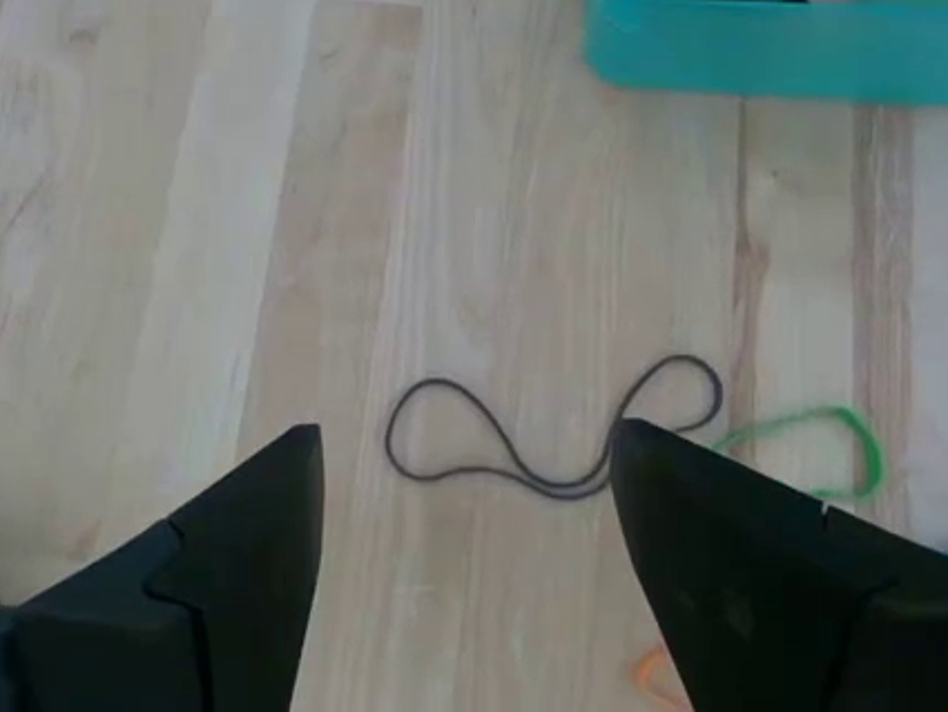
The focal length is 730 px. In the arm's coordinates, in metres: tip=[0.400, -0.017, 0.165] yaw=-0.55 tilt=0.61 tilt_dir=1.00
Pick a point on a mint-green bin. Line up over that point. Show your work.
Mint-green bin: pixel (877, 52)
Going straight down, the gripper lands at: (419, 483)
Error right in the picture ~ 0.168 m
Error up in the picture ~ 0.152 m
Picture right, in the arm's axes = (cos(yaw), sin(yaw)) = (cos(-0.55), sin(-0.55)) = (0.853, -0.523)
Picture up, in the arm's axes = (-sin(yaw), cos(yaw)) = (0.523, 0.853)
Move = error right * picture right + error up * picture up = 0.168 * (0.853, -0.523) + 0.152 * (0.523, 0.853) = (0.223, 0.042) m
Target = tip + move = (0.400, -0.017) + (0.223, 0.042) = (0.623, 0.025) m
Length of the move = sqrt(0.223**2 + 0.042**2) = 0.227 m
Lined up to begin with (within 0.02 m)? 0.227 >= 0.02, so no
